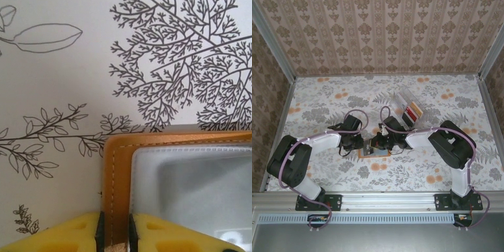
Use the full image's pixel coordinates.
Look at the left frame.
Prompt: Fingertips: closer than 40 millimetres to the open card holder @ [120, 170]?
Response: Yes

